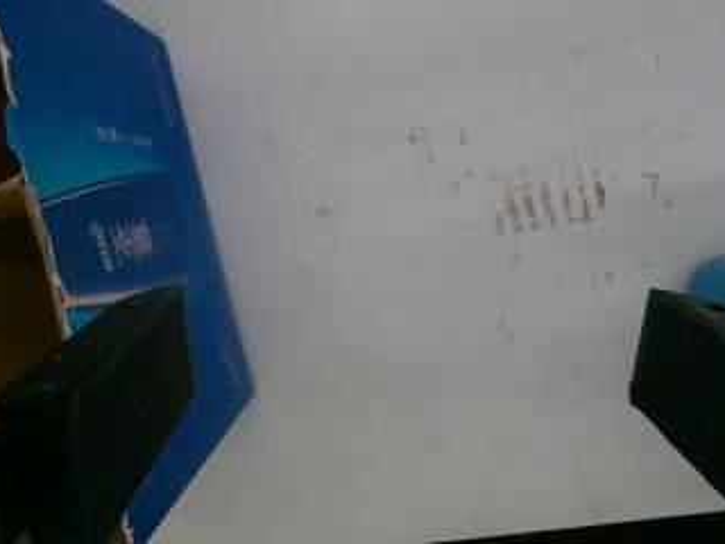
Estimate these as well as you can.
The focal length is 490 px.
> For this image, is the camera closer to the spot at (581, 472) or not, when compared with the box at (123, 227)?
no
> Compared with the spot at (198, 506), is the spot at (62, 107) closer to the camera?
yes
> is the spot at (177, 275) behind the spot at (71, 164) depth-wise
yes
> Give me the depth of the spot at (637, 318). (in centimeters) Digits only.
32.8
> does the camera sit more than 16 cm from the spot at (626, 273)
yes
